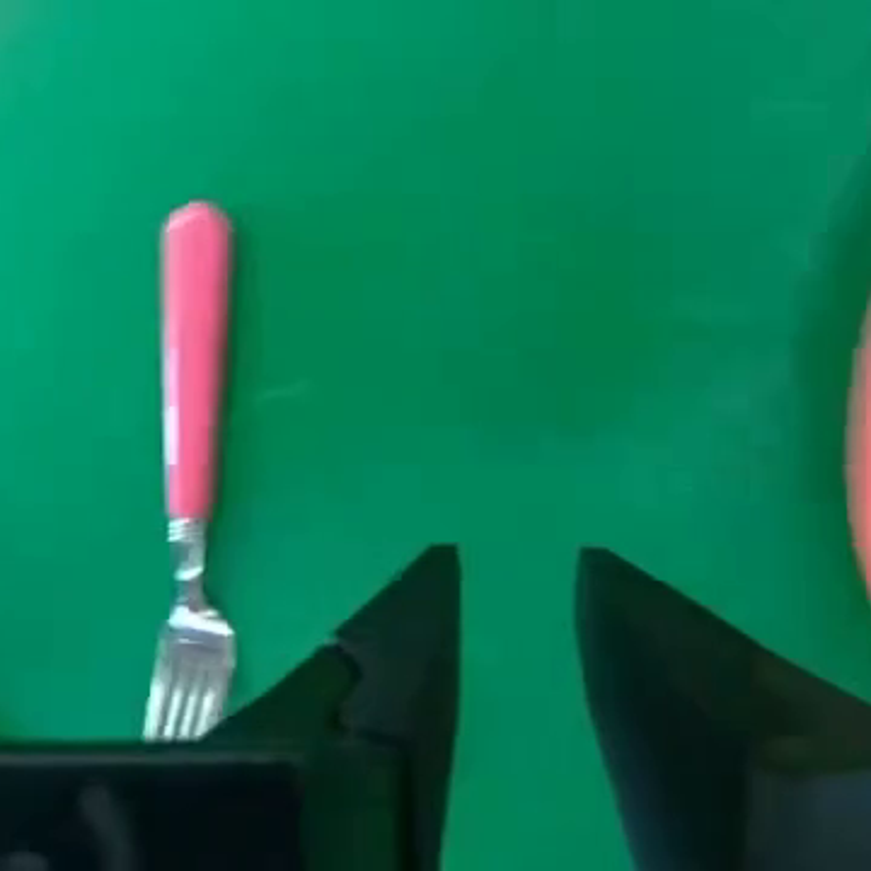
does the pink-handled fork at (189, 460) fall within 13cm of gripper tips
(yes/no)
no

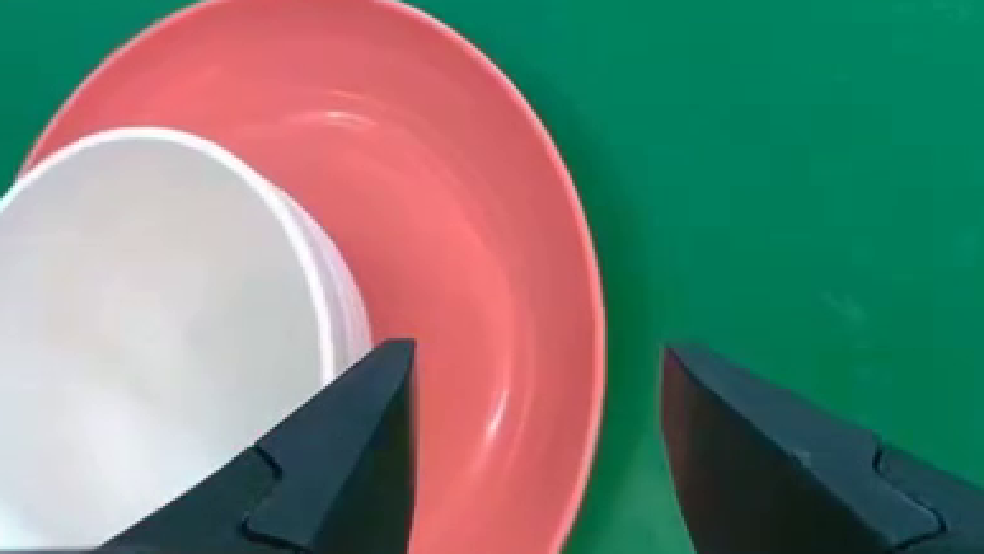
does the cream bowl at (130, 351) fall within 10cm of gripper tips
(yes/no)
no

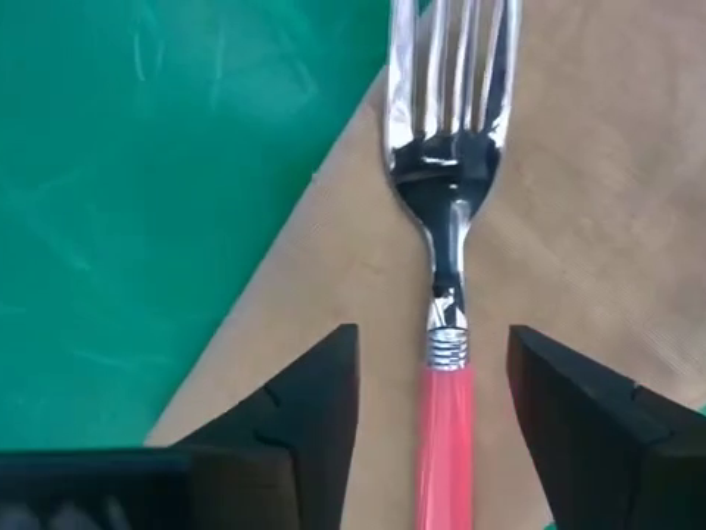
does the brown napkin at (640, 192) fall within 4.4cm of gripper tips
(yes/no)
no

